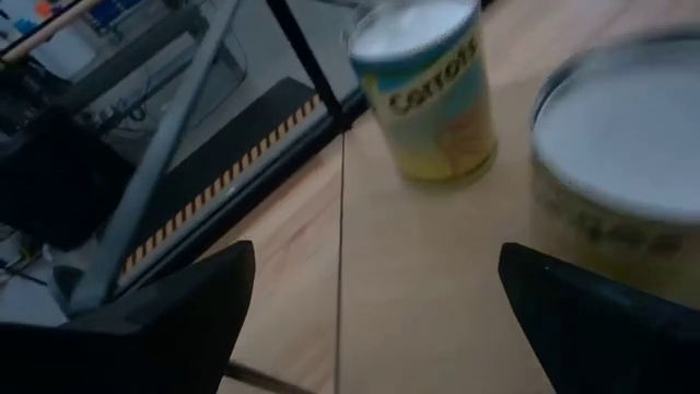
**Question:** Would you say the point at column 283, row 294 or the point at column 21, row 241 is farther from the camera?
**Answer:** the point at column 21, row 241

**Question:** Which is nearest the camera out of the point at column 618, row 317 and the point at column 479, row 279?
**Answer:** the point at column 618, row 317

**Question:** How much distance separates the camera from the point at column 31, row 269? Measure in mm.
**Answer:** roughly 2061 millimeters

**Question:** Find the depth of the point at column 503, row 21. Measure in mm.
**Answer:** roughly 395 millimeters

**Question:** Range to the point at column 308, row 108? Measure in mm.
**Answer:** roughly 1884 millimeters

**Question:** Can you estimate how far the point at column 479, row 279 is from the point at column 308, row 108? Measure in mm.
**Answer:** roughly 1803 millimeters

